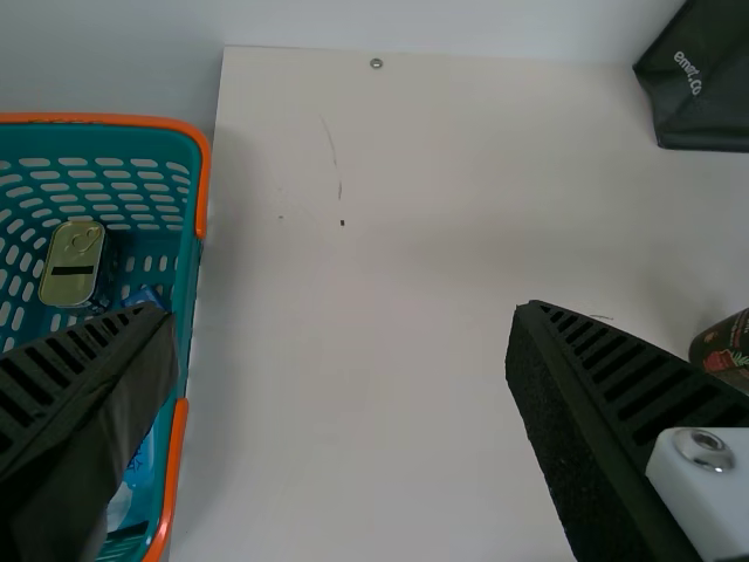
1. Which side edge of the image is the teal basket at pixel (x=125, y=172) not close to, right or left?
[a] right
[b] left
a
2. To tow the teal basket at pixel (x=125, y=172) toward the nearer side edge of the picture, do you pull it right?
[a] yes
[b] no
b
